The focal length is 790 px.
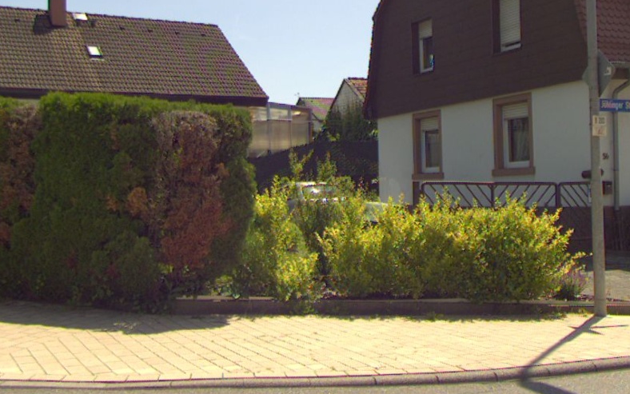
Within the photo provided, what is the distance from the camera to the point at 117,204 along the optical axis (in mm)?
8675

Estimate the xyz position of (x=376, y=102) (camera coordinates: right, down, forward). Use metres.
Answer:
(1.85, -2.73, 23.76)

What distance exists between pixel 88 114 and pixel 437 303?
461 centimetres

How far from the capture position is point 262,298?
9.04 m

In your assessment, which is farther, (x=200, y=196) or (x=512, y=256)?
(x=512, y=256)

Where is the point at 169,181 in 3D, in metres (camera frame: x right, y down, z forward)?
(-1.58, -0.16, 8.47)

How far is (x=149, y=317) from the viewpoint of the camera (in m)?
8.19

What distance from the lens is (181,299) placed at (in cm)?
876

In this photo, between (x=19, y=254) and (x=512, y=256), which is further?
(x=512, y=256)

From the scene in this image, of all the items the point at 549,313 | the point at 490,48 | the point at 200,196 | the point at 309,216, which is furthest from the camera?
the point at 490,48

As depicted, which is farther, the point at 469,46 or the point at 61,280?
the point at 469,46

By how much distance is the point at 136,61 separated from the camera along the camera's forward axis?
29.9 metres

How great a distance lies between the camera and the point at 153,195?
8.56 metres

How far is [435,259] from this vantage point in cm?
961

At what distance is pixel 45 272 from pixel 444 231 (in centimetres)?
472

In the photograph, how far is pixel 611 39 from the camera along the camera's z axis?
16.3 metres

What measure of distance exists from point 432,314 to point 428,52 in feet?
44.1

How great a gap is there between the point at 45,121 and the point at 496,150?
1283 centimetres

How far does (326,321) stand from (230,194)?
171 centimetres

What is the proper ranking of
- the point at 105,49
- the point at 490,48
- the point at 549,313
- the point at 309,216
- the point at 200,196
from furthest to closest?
the point at 105,49
the point at 490,48
the point at 309,216
the point at 549,313
the point at 200,196

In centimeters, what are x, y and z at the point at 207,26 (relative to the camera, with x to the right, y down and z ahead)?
(-479, -727, 3464)

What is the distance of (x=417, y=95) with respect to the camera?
71.6ft

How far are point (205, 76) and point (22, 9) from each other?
779cm
